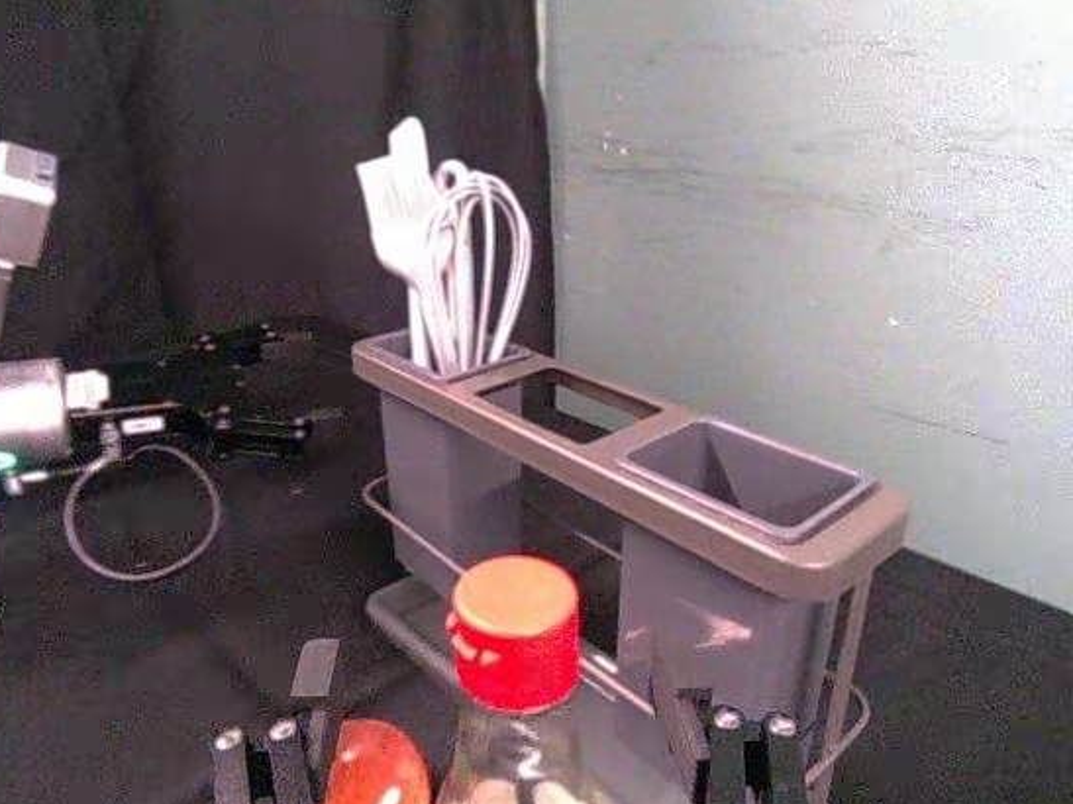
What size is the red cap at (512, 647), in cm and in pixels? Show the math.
Physical size ≈ 3.5 cm
Edge pixels: (512, 555), (512, 710)
Size in the image = 710 − 555 = 155 px
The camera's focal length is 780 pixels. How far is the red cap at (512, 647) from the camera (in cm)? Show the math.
Distance from the camera = focal length × physical size / size in the image = 780 × 3.5 / 155 = 17.6 cm
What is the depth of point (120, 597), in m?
0.46
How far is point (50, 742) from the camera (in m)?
0.36
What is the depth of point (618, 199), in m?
0.94
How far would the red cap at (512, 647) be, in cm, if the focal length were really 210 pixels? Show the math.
Distance from the camera = focal length × physical size / size in the image = 210 × 3.5 / 155 = 4.7 cm
